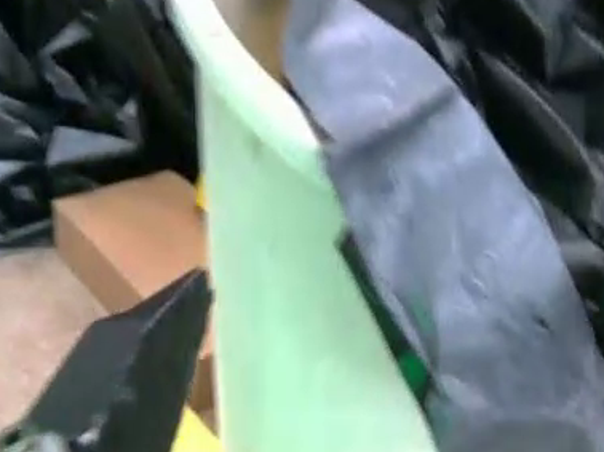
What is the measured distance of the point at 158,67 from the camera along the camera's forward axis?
2.481ft

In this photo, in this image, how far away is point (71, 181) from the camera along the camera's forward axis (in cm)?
70.7

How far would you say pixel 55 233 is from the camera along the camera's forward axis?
69.5cm

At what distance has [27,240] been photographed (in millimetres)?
698

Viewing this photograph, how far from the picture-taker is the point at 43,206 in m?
0.701

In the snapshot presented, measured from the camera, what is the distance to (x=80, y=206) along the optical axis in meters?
0.682

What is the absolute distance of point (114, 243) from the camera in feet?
2.093

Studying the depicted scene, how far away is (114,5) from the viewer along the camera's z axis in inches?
28.11

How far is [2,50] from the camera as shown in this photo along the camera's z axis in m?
0.721
